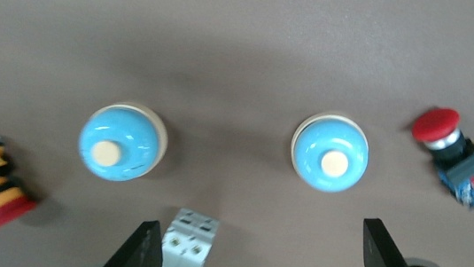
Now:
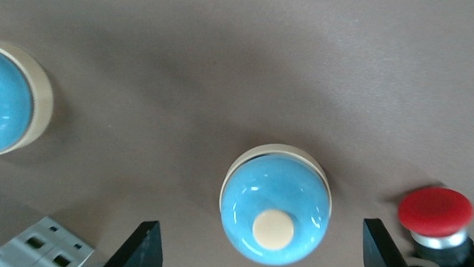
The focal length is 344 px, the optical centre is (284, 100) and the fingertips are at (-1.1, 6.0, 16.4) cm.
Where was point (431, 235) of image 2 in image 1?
[437, 139]
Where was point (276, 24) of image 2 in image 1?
[295, 35]
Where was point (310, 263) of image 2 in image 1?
[365, 187]
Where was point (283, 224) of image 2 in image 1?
[340, 158]
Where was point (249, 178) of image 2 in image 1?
[309, 139]
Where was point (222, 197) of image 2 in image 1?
[294, 158]
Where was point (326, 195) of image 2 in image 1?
[361, 137]
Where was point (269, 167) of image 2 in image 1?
[319, 128]
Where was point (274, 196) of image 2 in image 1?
[328, 144]
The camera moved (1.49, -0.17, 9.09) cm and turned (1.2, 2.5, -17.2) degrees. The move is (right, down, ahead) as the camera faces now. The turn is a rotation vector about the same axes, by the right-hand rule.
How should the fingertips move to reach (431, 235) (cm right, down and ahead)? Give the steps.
Match in image 1: (437, 139)
Lens distortion: small
Corrected for the turn = (437, 139) rotated by (-1.2, -2.5, 17.2) degrees = (401, 186)
Shift in y = 186 − 235 = -49 px
Pixels from centre = 186 − 100 = 86 px
Depth = (focal length × move down − pixels from centre × move ahead) ÷ shift = (344 × (-0.17) − 86 × 9.09) ÷ (-49) = (-58.48 − 781.74) ÷ (-49) = -840.22 ÷ (-49) = 17.1 cm
Right of the camera = (x − centre x) × depth ÷ focal length = (431 − 284) × 17.1 ÷ 344 = 7.3 cm
Down from the camera = (y − centre y) × depth ÷ focal length = (235 − 100) × 17.1 ÷ 344 = 6.7 cm
Offset = (right, down, depth) − fingertips = (7.3, 6.7, 17.1) − (-1.1, 6.0, 16.4) = (8.4, 0.7, 0.7) cm
Between the fingers? no
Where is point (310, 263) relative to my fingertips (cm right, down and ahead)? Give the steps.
Match in image 1: (365, 187)
Lens distortion: small
Corrected for the turn = (365, 187) rotated by (-1.2, -2.5, 17.2) degrees = (320, 212)
Shift in y = 212 − 263 = -51 px
Pixels from centre = 212 − 100 = 112 px
Depth = (focal length × move down − pixels from centre × move ahead) ÷ shift = (344 × (-0.17) − 112 × 9.09) ÷ (-51) = (-58.48 − 1018.08) ÷ (-51) = -1076.56 ÷ (-51) = 21.1 cm
Right of the camera = (x − centre x) × depth ÷ focal length = (310 − 284) × 21.1 ÷ 344 = 1.6 cm
Down from the camera = (y − centre y) × depth ÷ focal length = (263 − 100) × 21.1 ÷ 344 = 10.0 cm
Offset = (right, down, depth) − fingertips = (1.6, 10.0, 21.1) − (-1.1, 6.0, 16.4) = (2.7, 4.0, 4.7) cm
Between the fingers? no
